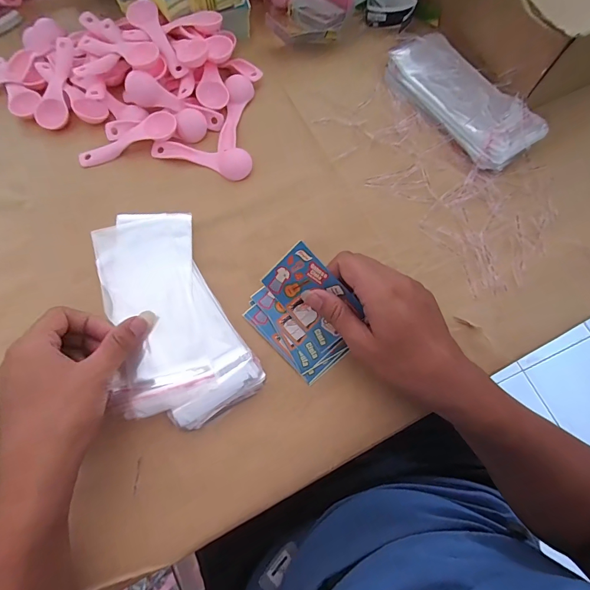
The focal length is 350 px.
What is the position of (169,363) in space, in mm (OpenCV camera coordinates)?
(-110, 60, 308)

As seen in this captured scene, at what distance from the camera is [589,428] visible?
123.7 cm

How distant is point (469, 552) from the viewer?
11.81 inches

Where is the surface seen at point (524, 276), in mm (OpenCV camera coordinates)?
(230, -19, 357)

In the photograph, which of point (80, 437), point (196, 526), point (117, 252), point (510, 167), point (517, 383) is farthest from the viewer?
point (517, 383)

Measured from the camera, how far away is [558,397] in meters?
1.268

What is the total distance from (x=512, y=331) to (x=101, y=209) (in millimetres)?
434

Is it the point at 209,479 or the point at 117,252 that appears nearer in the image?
the point at 209,479

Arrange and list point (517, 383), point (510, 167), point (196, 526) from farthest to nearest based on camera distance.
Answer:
point (517, 383), point (510, 167), point (196, 526)

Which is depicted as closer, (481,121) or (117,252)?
(117,252)

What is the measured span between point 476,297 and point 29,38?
61.2 cm

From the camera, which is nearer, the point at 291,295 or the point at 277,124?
the point at 291,295

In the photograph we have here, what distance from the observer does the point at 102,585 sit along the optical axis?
270 mm

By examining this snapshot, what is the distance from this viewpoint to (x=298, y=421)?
1.043 feet

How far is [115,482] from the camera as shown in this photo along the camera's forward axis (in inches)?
11.38

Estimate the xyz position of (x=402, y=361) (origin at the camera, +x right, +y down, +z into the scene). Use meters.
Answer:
(0.082, 0.051, 0.270)

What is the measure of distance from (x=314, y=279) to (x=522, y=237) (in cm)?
23.0

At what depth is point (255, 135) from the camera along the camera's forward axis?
407 mm

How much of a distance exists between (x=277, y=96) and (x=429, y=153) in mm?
193

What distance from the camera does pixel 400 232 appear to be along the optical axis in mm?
376

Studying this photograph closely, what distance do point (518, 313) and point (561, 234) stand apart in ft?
0.346

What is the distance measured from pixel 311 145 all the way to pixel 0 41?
43.4cm

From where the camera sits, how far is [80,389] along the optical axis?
0.259 m
